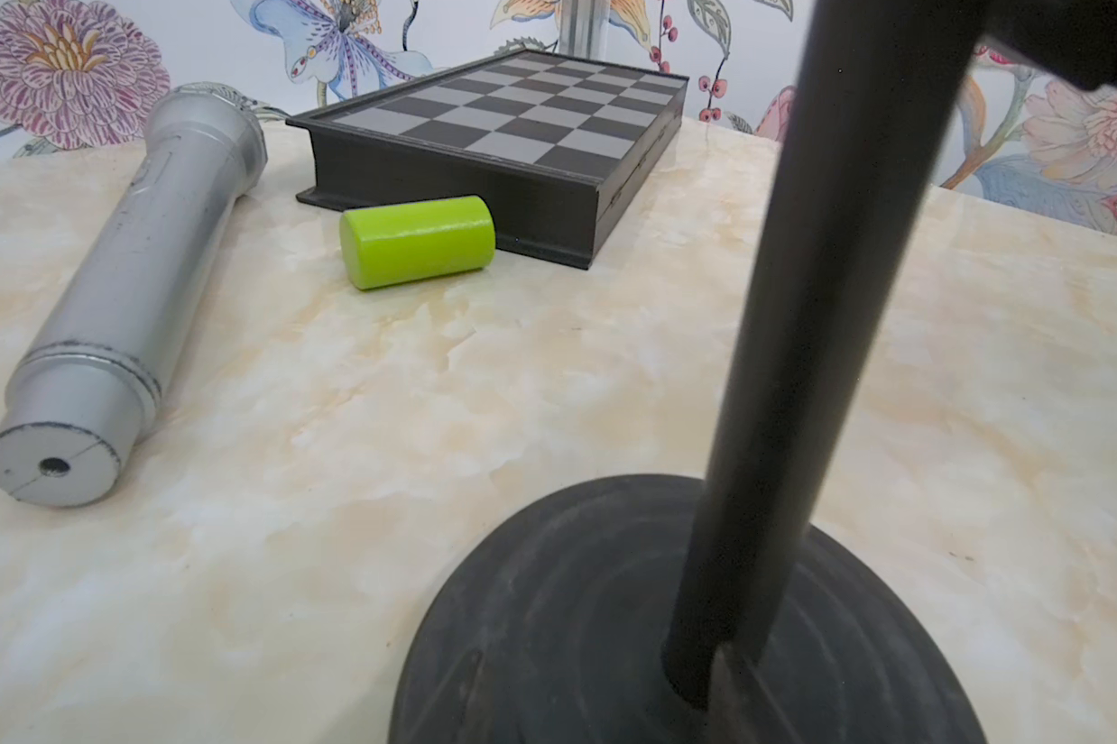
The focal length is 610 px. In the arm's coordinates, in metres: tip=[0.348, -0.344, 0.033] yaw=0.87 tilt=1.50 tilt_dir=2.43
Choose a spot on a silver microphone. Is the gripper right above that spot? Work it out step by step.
Silver microphone: pixel (120, 286)
Going straight down, the gripper lands at: (595, 723)
Offset right in the image ~ -0.141 m
Offset up in the image ~ 0.103 m
Image right, in the arm's axes = (cos(yaw), sin(yaw)) = (cos(0.87), sin(0.87)) = (0.645, 0.764)
Image up, in the arm's axes = (-sin(yaw), cos(yaw)) = (-0.764, 0.645)
Move = offset right * image right + offset up * image up = -0.141 * (0.645, 0.764) + 0.103 * (-0.764, 0.645) = (-0.170, -0.041) m
New position = tip + move = (0.348, -0.344) + (-0.170, -0.041) = (0.178, -0.385) m
Distance to move = sqrt((-0.170)**2 + (-0.041)**2) = 0.175 m
Lined up (within 0.02 m)? 0.175 >= 0.02, so no
